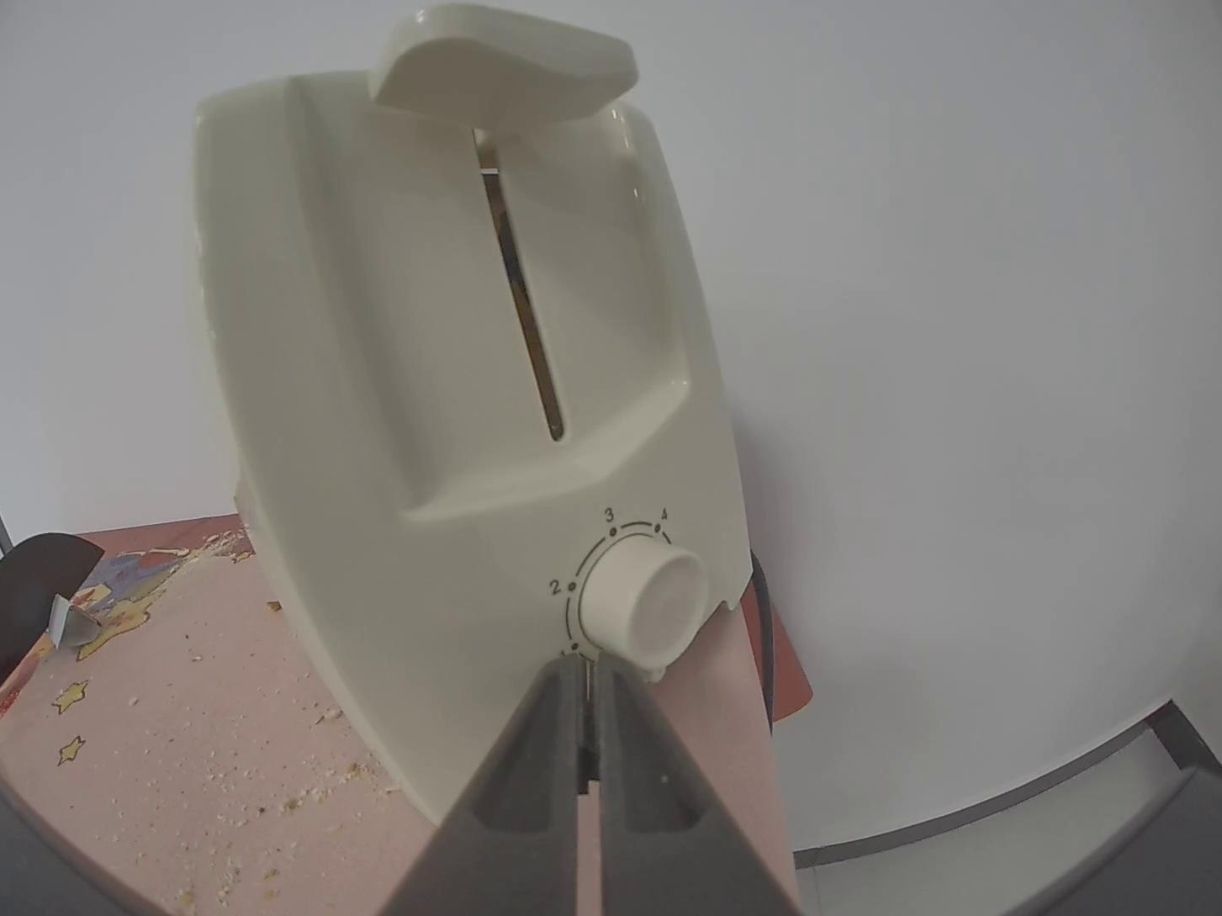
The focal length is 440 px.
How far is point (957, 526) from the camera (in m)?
0.282
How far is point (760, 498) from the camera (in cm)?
30.3
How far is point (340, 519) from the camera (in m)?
0.064
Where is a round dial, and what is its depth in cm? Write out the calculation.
Position in the image: (646, 587)
Edge pixels: (618, 654), (670, 544)
Span in pixels = √((670 - 618)² + (654 - 544)²) = 122 px
Physical span ≈ 2.5 cm
Distance = focal length · physical span / span in pixels = 440 · 2.5 / 122 = 9.0 cm
